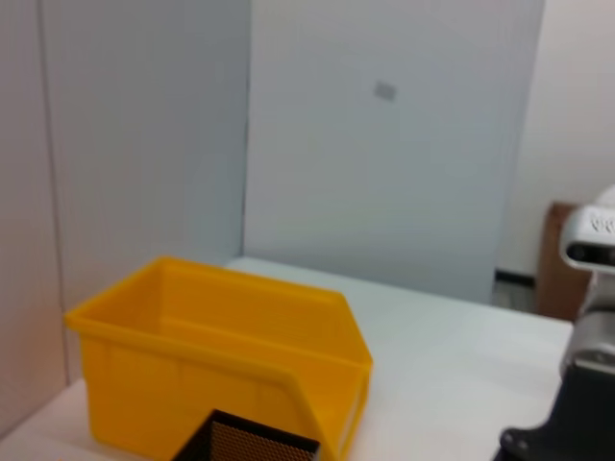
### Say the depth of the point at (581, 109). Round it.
2.7 m.

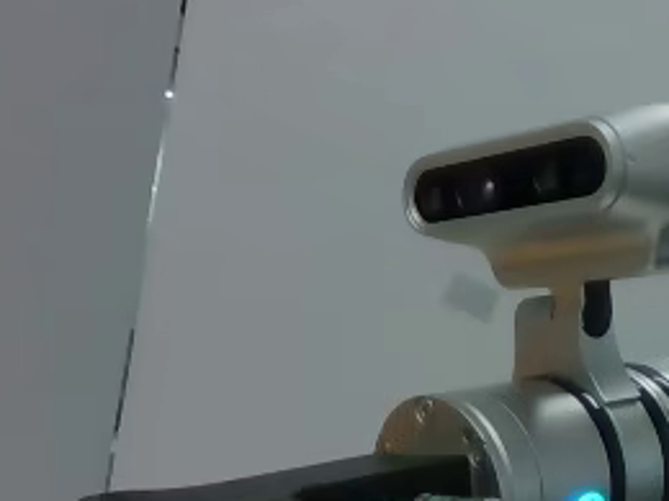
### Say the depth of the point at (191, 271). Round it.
1.0 m.

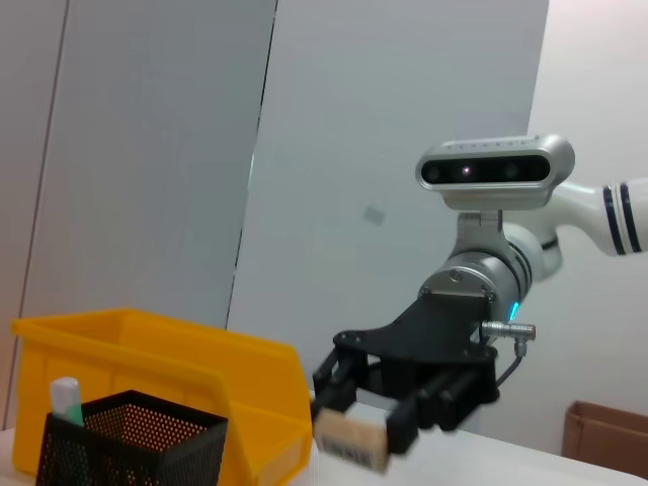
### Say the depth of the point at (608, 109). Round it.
2.6 m.

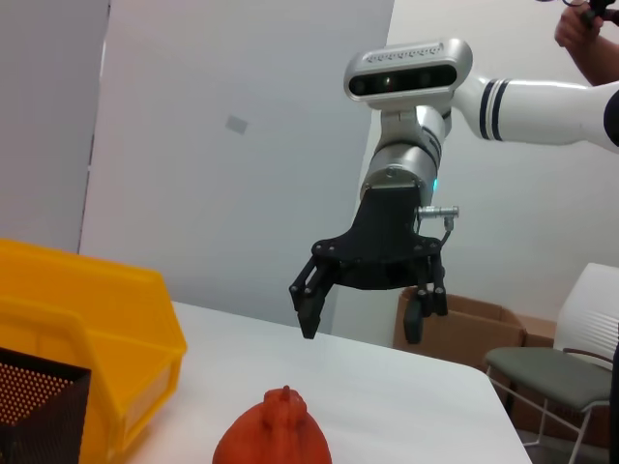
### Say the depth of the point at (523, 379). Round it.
2.0 m.

